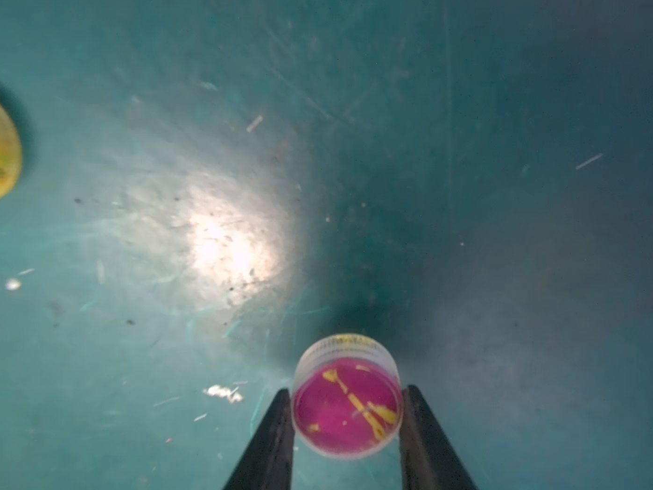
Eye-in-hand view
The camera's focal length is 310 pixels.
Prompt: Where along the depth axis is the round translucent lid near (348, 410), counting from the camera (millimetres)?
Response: The round translucent lid near (348, 410) sits about 86 mm away.

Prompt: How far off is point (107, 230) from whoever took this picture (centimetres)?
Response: 10.6 cm or so.

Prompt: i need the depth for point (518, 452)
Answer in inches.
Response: Maybe 4.9 in.

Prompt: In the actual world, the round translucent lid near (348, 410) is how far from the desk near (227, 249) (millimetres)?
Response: The distance is about 59 mm.

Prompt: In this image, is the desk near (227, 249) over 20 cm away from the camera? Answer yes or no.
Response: No

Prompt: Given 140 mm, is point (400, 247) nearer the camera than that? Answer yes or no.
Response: Yes

